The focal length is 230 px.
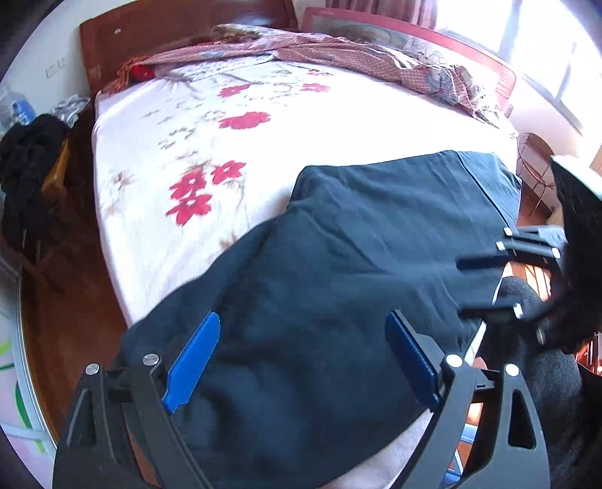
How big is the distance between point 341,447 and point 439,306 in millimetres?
155

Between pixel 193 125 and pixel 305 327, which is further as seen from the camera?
pixel 193 125

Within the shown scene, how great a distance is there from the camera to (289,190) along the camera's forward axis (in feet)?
0.901

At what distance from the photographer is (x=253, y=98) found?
1.508 ft

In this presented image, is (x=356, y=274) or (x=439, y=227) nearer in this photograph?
(x=356, y=274)

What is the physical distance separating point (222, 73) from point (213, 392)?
966 millimetres

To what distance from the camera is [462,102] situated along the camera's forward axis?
61.8 centimetres

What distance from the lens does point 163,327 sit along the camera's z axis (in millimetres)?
147

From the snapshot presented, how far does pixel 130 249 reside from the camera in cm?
21.4

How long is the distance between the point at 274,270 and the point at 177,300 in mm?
83

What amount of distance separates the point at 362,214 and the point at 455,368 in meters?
0.199

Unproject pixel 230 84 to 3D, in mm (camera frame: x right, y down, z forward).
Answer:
(-215, -511, 545)

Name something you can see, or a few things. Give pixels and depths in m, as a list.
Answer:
- dark navy cloth pants (358, 263): 0.196 m

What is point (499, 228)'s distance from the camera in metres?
0.269

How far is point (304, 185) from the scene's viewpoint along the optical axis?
0.236m

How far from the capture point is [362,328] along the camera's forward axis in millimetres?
169

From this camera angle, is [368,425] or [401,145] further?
[401,145]

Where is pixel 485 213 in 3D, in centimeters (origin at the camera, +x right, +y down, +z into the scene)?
(30.1, -6.4, 28.4)
